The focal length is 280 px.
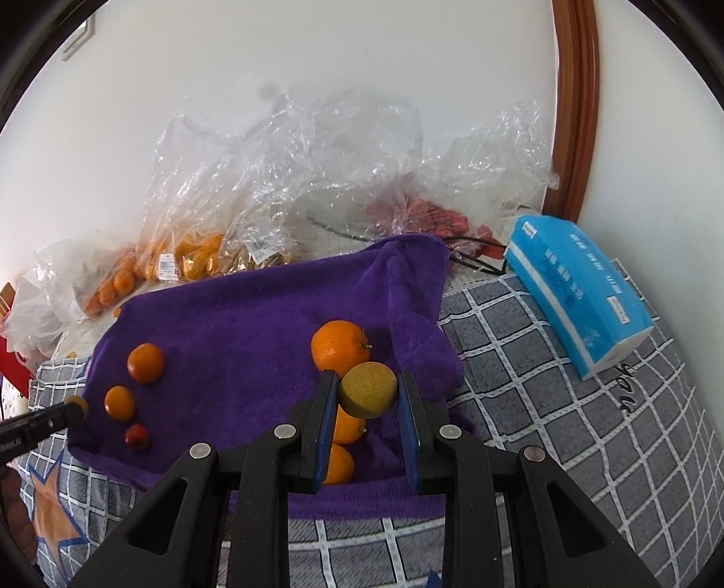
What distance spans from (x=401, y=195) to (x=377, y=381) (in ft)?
0.675

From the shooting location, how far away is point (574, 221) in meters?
0.391

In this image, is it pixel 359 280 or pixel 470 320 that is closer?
pixel 470 320

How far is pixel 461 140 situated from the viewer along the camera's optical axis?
0.335 meters

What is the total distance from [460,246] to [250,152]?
0.272 m

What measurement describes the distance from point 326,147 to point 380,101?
0.160 m

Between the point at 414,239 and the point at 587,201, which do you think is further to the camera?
the point at 587,201

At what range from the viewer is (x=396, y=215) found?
287 millimetres

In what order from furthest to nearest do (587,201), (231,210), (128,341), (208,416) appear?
1. (587,201)
2. (231,210)
3. (128,341)
4. (208,416)

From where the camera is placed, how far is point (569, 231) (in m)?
0.211

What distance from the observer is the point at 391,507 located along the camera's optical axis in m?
0.118

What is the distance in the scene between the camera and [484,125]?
0.978 ft

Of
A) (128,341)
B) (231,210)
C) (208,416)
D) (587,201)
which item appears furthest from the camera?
(587,201)

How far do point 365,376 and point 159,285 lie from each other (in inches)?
15.10

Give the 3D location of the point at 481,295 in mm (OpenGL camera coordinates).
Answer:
(110, 0, -243)

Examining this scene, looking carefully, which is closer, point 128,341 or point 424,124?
point 128,341

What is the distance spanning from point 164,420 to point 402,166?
304 mm

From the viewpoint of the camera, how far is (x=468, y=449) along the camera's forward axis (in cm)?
6.5

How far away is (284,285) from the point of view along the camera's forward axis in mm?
269

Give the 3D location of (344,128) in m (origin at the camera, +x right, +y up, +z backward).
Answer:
(-0.016, 0.146, -0.216)

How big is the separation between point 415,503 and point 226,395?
16.4cm

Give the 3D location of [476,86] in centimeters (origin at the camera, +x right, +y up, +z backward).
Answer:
(16.3, 30.3, -29.8)

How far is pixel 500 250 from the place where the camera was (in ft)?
0.971
